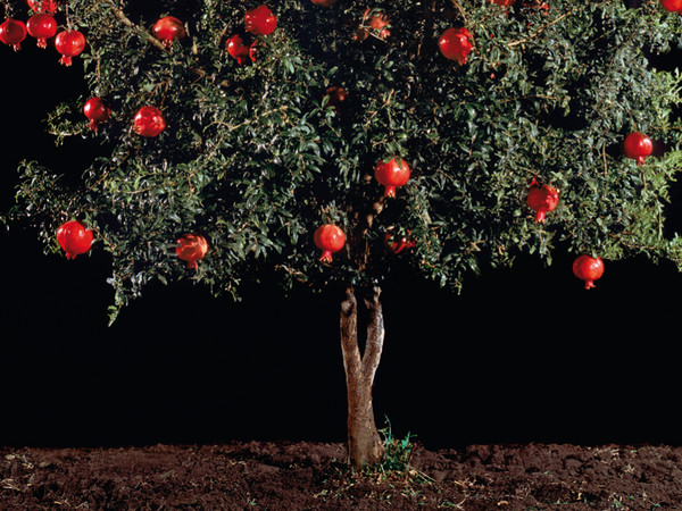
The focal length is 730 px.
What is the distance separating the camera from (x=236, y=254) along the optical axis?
4500 mm

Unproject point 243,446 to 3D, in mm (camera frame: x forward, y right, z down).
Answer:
(6523, -872, 1719)

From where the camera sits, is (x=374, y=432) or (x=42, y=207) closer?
(x=42, y=207)

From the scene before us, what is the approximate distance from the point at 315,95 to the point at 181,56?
80 centimetres

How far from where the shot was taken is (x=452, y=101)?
4.00m

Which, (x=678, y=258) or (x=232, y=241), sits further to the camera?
(x=678, y=258)

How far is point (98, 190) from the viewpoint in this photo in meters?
4.17

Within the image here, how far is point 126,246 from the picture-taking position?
4.12m

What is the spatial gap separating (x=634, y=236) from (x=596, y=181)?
623mm

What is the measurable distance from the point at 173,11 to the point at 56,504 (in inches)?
140

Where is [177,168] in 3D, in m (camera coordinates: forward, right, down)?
(3.86, -0.87, -0.46)

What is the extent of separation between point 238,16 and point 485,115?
1.73m

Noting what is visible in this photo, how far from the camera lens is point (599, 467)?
19.9 ft

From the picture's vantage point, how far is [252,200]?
12.8 feet

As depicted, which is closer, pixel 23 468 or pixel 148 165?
pixel 148 165

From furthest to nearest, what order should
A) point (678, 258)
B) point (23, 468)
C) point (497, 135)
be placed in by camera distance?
point (23, 468) → point (678, 258) → point (497, 135)

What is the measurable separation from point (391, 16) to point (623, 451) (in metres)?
4.47

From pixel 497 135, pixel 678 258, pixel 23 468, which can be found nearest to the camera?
pixel 497 135

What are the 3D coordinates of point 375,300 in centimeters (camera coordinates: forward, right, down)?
(552, 26, 34)

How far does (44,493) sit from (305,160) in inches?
133

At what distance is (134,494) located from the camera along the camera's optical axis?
207 inches

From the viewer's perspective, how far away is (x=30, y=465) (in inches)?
239

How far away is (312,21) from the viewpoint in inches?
180
